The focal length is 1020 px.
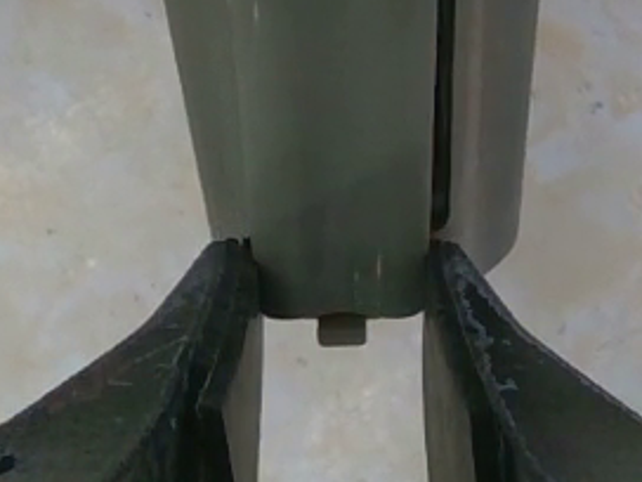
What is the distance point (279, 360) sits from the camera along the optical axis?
0.307 meters

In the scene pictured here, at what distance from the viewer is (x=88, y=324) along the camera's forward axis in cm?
30.2

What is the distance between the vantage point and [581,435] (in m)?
0.080

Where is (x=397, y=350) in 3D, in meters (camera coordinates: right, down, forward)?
(0.023, 0.032, 0.308)

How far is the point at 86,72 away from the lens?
28.9 cm

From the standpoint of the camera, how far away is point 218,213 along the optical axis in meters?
0.146

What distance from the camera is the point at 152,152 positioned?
0.294 metres

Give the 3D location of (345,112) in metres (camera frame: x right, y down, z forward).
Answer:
(0.003, -0.016, 0.127)

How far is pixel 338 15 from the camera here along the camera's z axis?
12.0cm

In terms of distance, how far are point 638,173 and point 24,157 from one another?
0.588 feet

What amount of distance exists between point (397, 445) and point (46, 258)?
0.117 m

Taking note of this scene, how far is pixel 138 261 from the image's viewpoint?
29.9 cm

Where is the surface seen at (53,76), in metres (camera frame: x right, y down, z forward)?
(-0.076, -0.047, 0.289)

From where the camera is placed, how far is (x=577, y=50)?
0.295 m

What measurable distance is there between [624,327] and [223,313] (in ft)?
0.734
